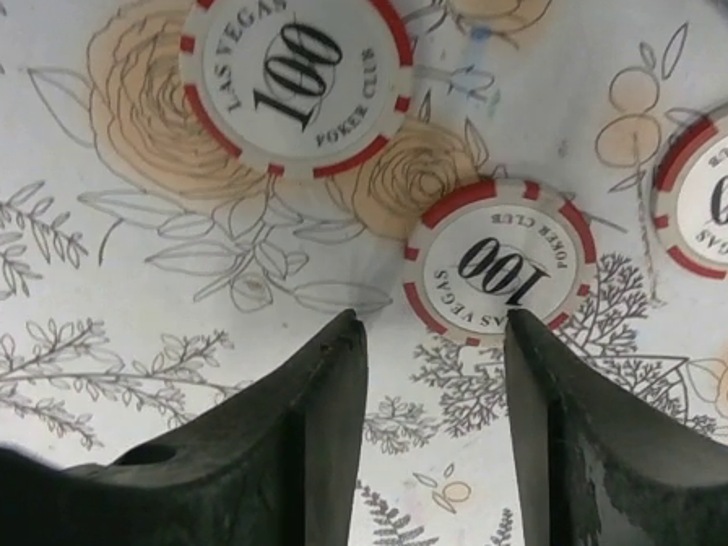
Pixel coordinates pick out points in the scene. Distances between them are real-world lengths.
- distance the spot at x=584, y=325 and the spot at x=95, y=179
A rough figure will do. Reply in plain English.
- Roughly 11 cm in a straight line.
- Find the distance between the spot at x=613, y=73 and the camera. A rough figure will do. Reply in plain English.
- Approximately 12 cm.
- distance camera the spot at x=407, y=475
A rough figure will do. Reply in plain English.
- About 18 cm from the camera.
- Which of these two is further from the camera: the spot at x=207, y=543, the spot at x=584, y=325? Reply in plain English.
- Farther: the spot at x=584, y=325
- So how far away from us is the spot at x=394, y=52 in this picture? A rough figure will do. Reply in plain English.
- 12 cm from the camera.
